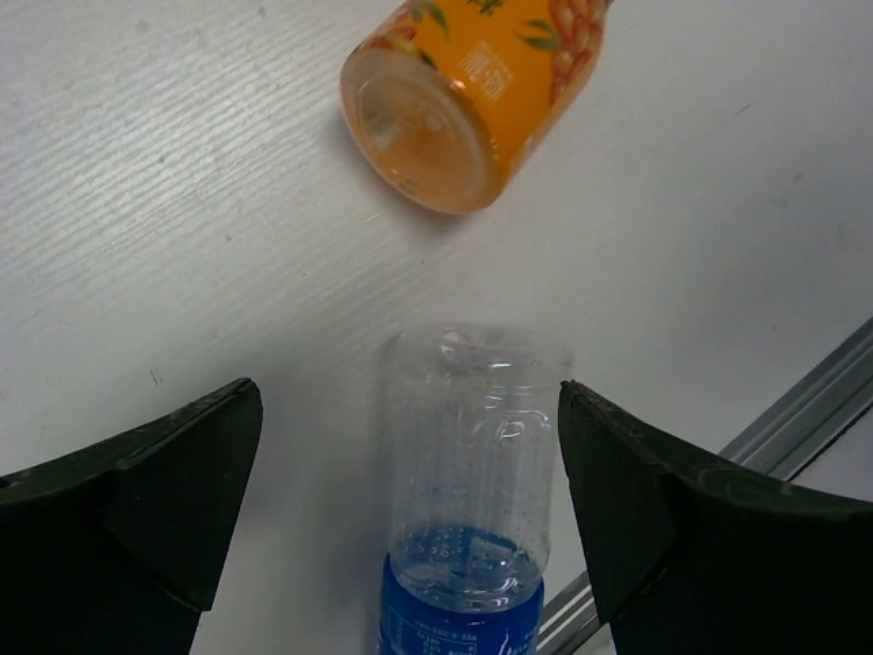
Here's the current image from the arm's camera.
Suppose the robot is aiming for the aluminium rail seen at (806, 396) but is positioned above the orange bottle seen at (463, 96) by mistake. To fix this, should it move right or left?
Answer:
right
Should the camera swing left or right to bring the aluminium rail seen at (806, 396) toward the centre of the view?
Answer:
right
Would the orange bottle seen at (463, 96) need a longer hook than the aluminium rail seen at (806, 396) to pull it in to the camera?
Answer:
no
